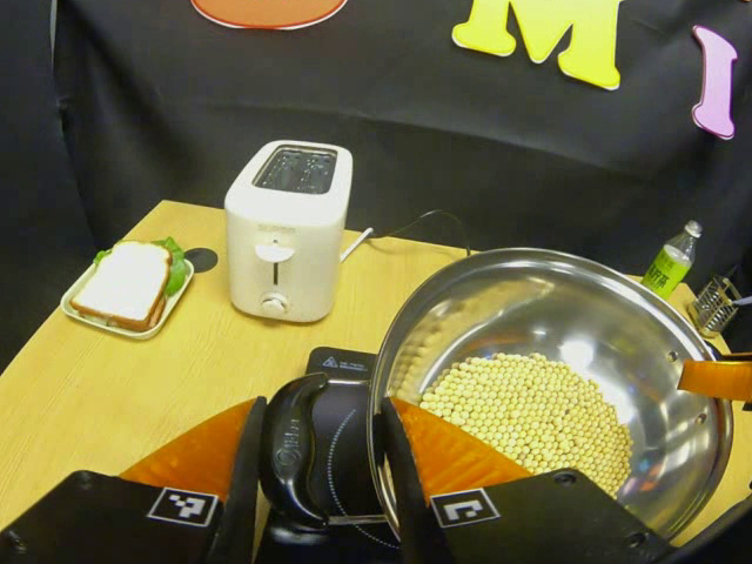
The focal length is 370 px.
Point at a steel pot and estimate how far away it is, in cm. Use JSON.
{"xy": [562, 313], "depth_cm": 22.7}
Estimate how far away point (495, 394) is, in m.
0.202
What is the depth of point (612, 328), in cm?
21.6
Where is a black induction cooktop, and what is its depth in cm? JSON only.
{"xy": [340, 362], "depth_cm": 31.4}
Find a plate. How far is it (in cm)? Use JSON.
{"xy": [168, 309], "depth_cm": 37.1}
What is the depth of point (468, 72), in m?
0.529
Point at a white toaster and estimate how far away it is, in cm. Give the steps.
Position in the image: (286, 230)
Opposite edges: (225, 223), (342, 236)
Size in pixels = √((342 - 225)² + (236 - 223)²) = 118 px
Real size ≈ 11.0 cm
Depth = focal length · real size / size in pixels = 370 · 11.0 / 118 = 34.5 cm
